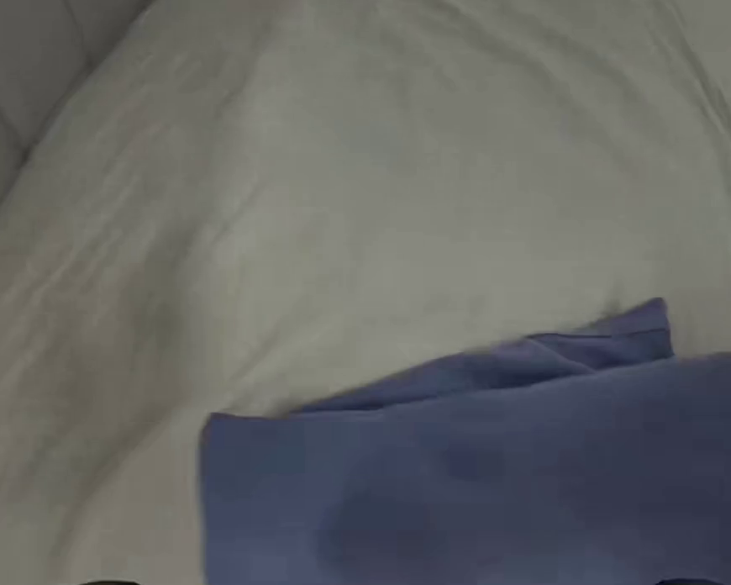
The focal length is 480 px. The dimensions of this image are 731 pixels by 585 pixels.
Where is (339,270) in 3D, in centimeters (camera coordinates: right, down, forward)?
(-1.3, -1.1, 24.1)

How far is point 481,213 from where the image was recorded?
25.4 cm

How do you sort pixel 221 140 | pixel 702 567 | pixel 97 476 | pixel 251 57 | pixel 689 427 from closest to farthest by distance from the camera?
pixel 702 567
pixel 689 427
pixel 97 476
pixel 221 140
pixel 251 57

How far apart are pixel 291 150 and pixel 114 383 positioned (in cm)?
17.4

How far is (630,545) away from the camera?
152 mm

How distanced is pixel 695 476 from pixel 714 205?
181 mm

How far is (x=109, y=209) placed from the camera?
0.958ft

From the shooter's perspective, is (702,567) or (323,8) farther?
(323,8)

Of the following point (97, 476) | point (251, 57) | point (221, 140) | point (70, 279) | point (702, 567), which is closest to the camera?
point (702, 567)

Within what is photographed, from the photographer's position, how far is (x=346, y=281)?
0.778 ft

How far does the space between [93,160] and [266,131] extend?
142 mm

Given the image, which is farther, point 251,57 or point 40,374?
point 251,57

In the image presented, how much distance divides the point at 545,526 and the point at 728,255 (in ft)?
0.640

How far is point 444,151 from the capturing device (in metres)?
0.285

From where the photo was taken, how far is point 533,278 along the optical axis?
0.228 meters

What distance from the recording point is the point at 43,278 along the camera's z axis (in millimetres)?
267

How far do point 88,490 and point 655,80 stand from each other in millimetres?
489

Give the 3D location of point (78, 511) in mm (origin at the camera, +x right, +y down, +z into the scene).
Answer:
(-146, 102, 194)

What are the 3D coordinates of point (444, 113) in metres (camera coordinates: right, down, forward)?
(0.051, -0.121, 0.307)

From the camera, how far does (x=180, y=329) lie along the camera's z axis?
0.234 m

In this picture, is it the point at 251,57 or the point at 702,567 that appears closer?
the point at 702,567

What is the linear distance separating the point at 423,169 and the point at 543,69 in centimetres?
16.0

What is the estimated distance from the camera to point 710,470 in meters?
0.161
